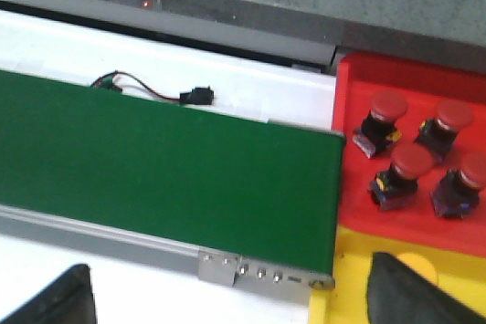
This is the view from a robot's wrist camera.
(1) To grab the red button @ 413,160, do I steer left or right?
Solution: right
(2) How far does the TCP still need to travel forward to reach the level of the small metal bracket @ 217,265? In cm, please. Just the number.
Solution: 24
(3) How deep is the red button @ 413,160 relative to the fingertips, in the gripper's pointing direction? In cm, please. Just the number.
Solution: 30
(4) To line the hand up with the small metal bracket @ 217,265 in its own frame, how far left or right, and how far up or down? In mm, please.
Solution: left: 12 and down: 141
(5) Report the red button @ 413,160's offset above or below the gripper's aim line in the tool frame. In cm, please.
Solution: down: 7
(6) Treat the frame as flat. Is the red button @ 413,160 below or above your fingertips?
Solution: above
